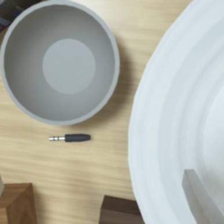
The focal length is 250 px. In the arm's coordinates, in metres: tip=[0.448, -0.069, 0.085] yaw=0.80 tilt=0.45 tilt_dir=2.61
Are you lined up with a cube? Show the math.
Cube: pixel (11, 205)
Where the gripper would land: (107, 144)
Gap right in the image ≈ -0.068 m
Gap up in the image ≈ -0.036 m
Image right, in the arm's axes = (cos(yaw), sin(yaw)) = (cos(0.80), sin(0.80)) = (0.697, 0.717)
Image up, in the arm's axes = (-sin(yaw), cos(yaw)) = (-0.717, 0.697)
Move = gap right × image right + gap up × image up = -0.068 × (0.697, 0.717) + (-0.036) × (-0.717, 0.697) = (-0.022, -0.074) m
New position = tip + move = (0.448, -0.069) + (-0.022, -0.074) = (0.426, -0.143) m
Length of the move = √((-0.022)² + (-0.074)²) = 0.077 m
Lined up (within 0.02 m)? 0.077 ≥ 0.02, so no
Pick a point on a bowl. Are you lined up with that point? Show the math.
Bowl: pixel (59, 62)
Where the gripper would land: (107, 144)
Gap right in the image ≈ -0.037 m
Gap up in the image ≈ 0.067 m
Image right, in the arm's axes = (cos(yaw), sin(yaw)) = (cos(0.80), sin(0.80)) = (0.697, 0.717)
Image up, in the arm's axes = (-sin(yaw), cos(yaw)) = (-0.717, 0.697)
Move = gap right × image right + gap up × image up = -0.037 × (0.697, 0.717) + 0.067 × (-0.717, 0.697) = (-0.074, 0.020) m
New position = tip + move = (0.448, -0.069) + (-0.074, 0.020) = (0.374, -0.049) m
Length of the move = √((-0.074)² + 0.020²) = 0.077 m
Lined up (within 0.02 m)? 0.077 ≥ 0.02, so no
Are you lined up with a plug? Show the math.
Plug: pixel (71, 138)
Where the gripper would land: (107, 144)
Gap right in the image ≈ -0.028 m
Gap up in the image ≈ 0.007 m
Image right, in the arm's axes = (cos(yaw), sin(yaw)) = (cos(0.80), sin(0.80)) = (0.697, 0.717)
Image up, in the arm's axes = (-sin(yaw), cos(yaw)) = (-0.717, 0.697)
Move = gap right × image right + gap up × image up = -0.028 × (0.697, 0.717) + 0.007 × (-0.717, 0.697) = (-0.025, -0.015) m
New position = tip + move = (0.448, -0.069) + (-0.025, -0.015) = (0.423, -0.084) m
Length of the move = √((-0.025)² + (-0.015)²) = 0.029 m
Lined up (within 0.02 m)? 0.029 ≥ 0.02, so no
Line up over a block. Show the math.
Block: pixel (119, 211)
Where the gripper would land: (107, 144)
Gap right in the image ≈ 0.011 m
Gap up in the image ≈ -0.045 m
Image right, in the arm's axes = (cos(yaw), sin(yaw)) = (cos(0.80), sin(0.80)) = (0.697, 0.717)
Image up, in the arm's axes = (-sin(yaw), cos(yaw)) = (-0.717, 0.697)
Move = gap right × image right + gap up × image up = 0.011 × (0.697, 0.717) + (-0.045) × (-0.717, 0.697) = (0.040, -0.023) m
New position = tip + move = (0.448, -0.069) + (0.040, -0.023) = (0.488, -0.092) m
Length of the move = √(0.040² + (-0.023)²) = 0.046 m
Lined up before moving (within 0.02 m)? 0.046 ≥ 0.02, so no
